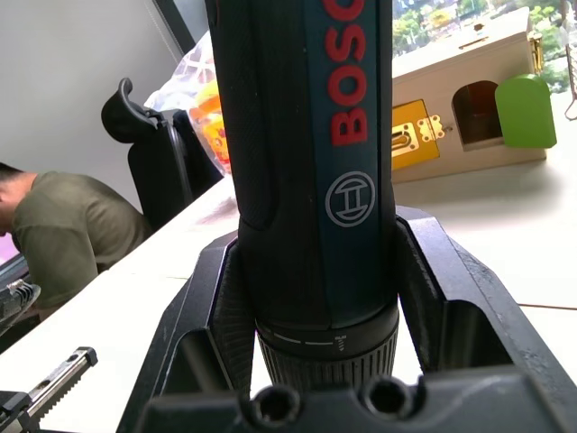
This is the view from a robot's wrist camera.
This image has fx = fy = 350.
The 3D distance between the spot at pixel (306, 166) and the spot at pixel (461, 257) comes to 3 cm.
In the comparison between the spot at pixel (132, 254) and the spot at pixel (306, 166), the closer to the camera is the spot at pixel (306, 166).
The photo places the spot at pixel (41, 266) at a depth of 79 cm.
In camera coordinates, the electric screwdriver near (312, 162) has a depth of 6 cm.
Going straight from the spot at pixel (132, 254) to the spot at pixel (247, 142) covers 67 cm.
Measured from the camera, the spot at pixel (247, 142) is 7 cm away.
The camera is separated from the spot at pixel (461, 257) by 7 cm.
